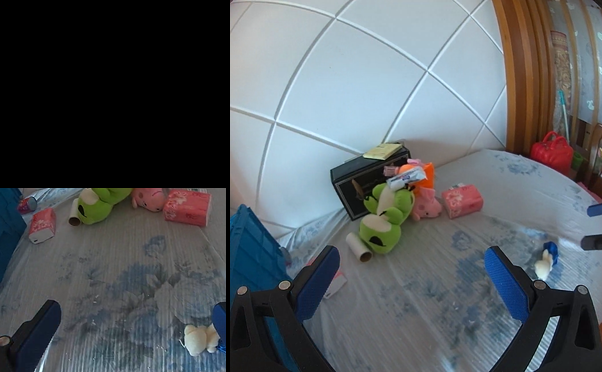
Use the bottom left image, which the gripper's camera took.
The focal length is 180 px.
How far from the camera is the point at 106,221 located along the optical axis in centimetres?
54.5

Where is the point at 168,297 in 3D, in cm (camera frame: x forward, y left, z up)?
(37.4, -11.5, -3.9)

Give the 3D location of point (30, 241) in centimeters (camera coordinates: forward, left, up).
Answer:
(63.3, 31.6, 13.4)

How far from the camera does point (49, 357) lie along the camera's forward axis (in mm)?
395

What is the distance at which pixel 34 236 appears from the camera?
0.582m

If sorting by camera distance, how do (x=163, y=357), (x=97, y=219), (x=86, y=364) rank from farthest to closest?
(x=97, y=219) → (x=86, y=364) → (x=163, y=357)

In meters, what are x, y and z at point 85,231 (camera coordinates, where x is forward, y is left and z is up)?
(0.555, 0.087, 0.148)

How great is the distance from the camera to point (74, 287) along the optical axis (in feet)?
1.529

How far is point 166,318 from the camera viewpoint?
355mm

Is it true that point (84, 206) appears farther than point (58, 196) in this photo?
No

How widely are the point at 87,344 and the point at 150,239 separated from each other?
0.986 feet

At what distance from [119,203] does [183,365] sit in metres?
0.509

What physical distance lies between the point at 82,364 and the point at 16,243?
52.2cm

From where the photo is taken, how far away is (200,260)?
38.4 centimetres

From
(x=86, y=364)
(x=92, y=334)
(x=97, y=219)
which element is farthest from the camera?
(x=97, y=219)

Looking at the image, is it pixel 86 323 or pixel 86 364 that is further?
pixel 86 323

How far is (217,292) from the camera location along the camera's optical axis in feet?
1.111

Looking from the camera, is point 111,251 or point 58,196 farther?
point 58,196

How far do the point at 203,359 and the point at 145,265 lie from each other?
0.820 ft

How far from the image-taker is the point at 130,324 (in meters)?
0.376

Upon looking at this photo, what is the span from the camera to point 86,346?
0.383 metres

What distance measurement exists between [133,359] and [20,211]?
0.770m

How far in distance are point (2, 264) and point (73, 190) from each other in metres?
0.435
